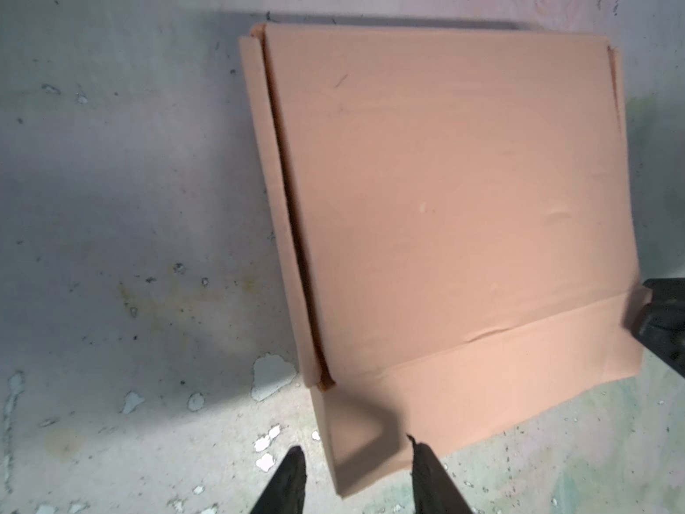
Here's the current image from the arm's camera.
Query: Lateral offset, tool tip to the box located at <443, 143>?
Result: right: 29 millimetres
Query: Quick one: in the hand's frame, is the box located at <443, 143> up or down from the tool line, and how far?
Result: up: 82 millimetres
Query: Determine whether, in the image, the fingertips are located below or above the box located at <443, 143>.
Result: below
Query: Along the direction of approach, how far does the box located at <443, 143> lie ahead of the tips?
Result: 50 millimetres
